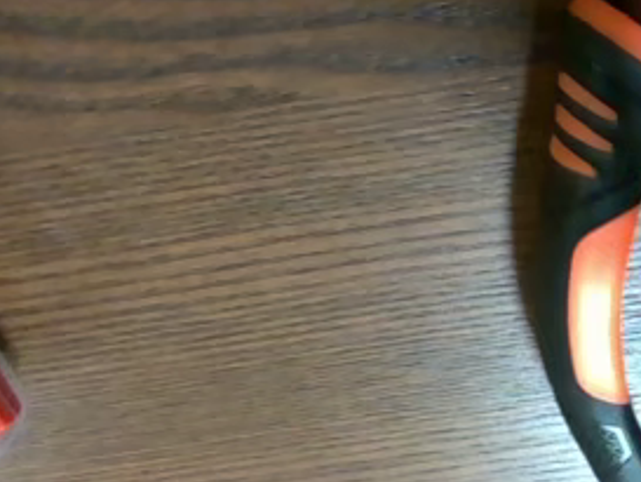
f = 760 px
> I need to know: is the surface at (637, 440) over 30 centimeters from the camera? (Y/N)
N
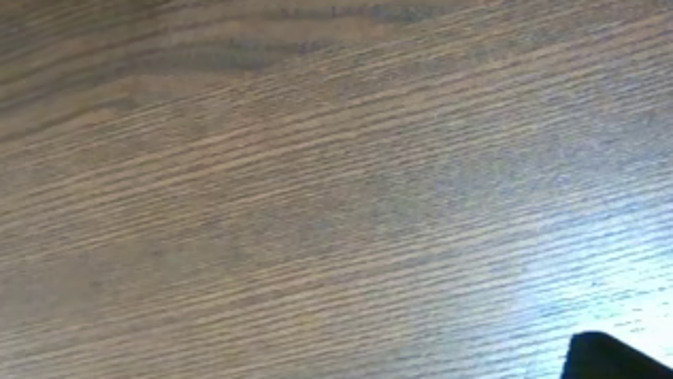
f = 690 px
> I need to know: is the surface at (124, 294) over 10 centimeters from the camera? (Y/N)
Y
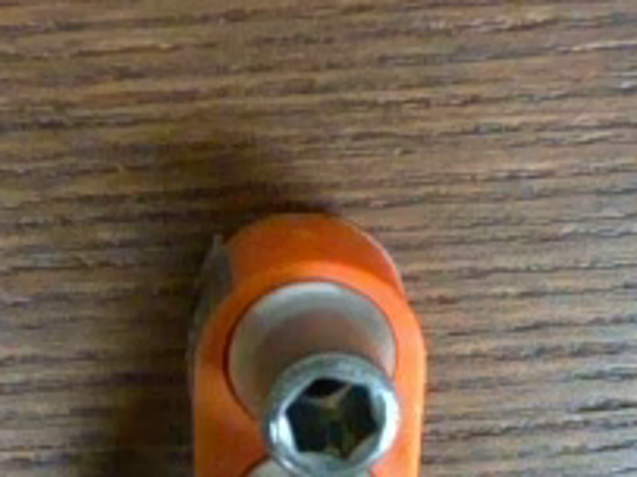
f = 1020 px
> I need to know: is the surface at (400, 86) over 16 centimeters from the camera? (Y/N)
N
